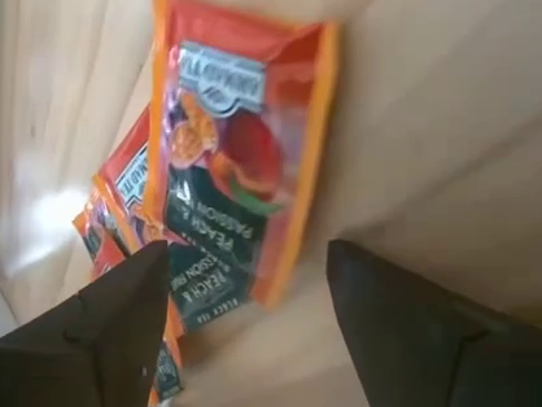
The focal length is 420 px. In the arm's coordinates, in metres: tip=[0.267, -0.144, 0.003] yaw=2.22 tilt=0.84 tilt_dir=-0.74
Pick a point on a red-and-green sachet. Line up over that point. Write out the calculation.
Red-and-green sachet: pixel (239, 152)
Spot straight below the gripper: (277, 245)
Gap right in the picture ≈ -0.014 m
Gap up in the picture ≈ 0.023 m
Picture right, in the arm's axes = (cos(yaw), sin(yaw)) = (cos(2.22), sin(2.22)) = (-0.605, 0.797)
Picture up, in the arm's axes = (-sin(yaw), cos(yaw)) = (-0.797, -0.605)
Move = gap right * picture right + gap up * picture up = -0.014 * (-0.605, 0.797) + 0.023 * (-0.797, -0.605) = (-0.010, -0.025) m
Target = tip + move = (0.267, -0.144) + (-0.010, -0.025) = (0.257, -0.169) m
Distance to move = sqrt((-0.010)^2 + (-0.025)^2) = 0.027 m
Lined up before the move (within 0.02 m)? 0.027 >= 0.02, so no
